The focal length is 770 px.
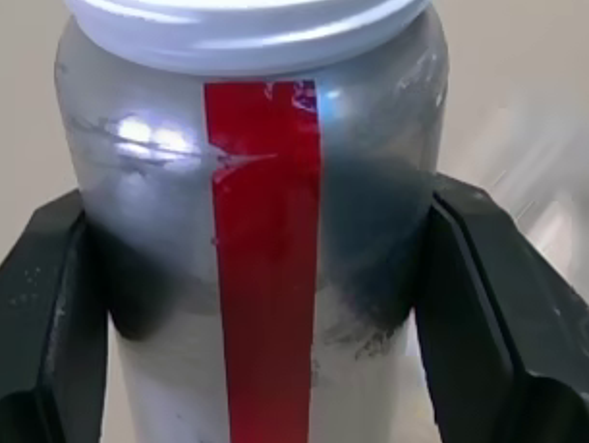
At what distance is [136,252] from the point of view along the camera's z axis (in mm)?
91

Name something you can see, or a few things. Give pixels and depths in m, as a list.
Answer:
- uncapped silver bottle [250,192]: 0.082 m

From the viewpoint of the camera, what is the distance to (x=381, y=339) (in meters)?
0.106

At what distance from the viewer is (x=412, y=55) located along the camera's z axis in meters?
0.083

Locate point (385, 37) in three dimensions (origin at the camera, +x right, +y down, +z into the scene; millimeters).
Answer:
(9, -19, 80)

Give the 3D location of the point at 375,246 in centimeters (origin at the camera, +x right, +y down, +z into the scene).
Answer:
(0.9, 0.3, 9.2)

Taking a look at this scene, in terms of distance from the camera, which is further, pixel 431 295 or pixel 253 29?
pixel 431 295

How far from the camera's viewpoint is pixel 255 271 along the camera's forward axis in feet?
0.293

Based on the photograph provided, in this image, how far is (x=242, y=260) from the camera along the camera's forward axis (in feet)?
0.289

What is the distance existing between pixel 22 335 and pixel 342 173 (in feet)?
0.128

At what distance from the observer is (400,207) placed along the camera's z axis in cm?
9.2

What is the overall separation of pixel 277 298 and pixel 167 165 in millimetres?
22

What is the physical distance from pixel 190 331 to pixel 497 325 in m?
0.036

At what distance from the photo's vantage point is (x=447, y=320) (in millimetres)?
99

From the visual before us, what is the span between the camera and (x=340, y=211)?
8.6 centimetres

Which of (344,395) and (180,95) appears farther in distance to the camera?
(344,395)
